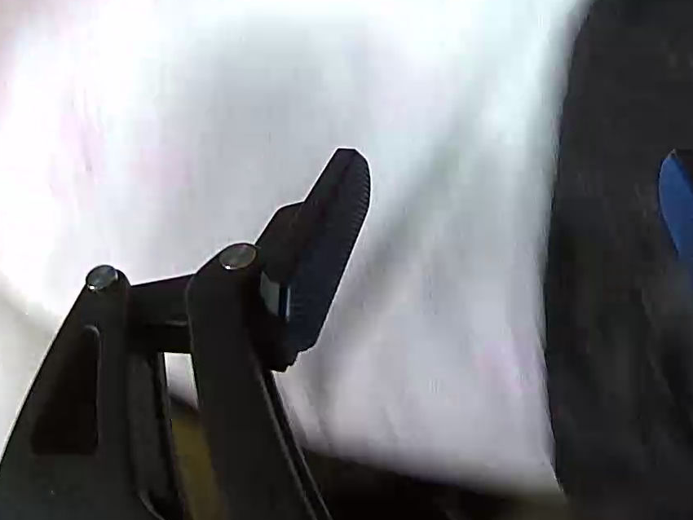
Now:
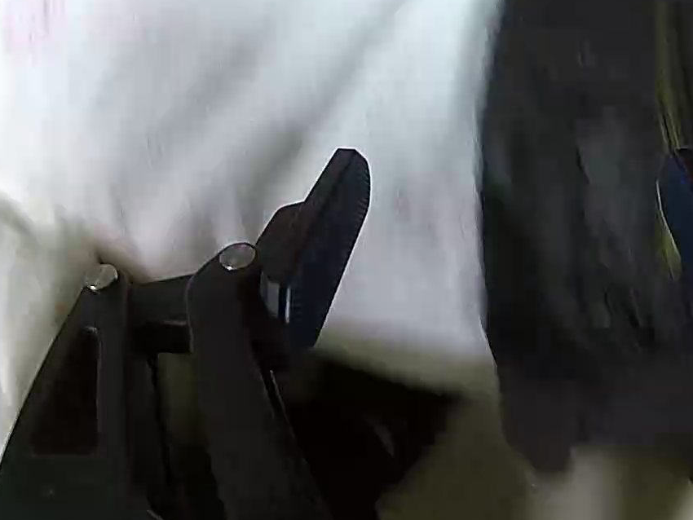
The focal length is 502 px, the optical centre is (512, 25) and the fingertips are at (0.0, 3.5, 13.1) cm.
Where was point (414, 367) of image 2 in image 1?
[479, 478]
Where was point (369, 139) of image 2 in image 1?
[432, 282]
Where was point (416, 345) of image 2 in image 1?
[481, 466]
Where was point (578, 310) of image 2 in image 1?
[640, 444]
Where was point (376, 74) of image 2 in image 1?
[431, 228]
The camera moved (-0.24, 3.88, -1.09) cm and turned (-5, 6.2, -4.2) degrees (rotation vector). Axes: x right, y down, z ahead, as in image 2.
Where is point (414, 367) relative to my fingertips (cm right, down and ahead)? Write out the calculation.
In image 1: (479, 478)
Lens distortion: too large to triangulate
Estimated depth ≈ 15.6 cm
Right of the camera ≈ -3.7 cm
Down from the camera ≈ 13.0 cm
Offset = (right, down, depth) - fingertips = (-3.7, 13.0, 15.6) - (0.0, 3.5, 13.1) = (-3.7, 9.5, 2.5) cm
Between the fingers? no
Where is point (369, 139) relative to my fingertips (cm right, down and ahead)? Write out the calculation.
In image 1: (432, 282)
Lens distortion: too large to triangulate
Estimated depth ≈ 18.8 cm
Right of the camera ≈ -5.6 cm
Down from the camera ≈ 4.5 cm
Offset = (right, down, depth) - fingertips = (-5.6, 4.5, 18.8) - (0.0, 3.5, 13.1) = (-5.6, 1.0, 5.7) cm
Between the fingers? no
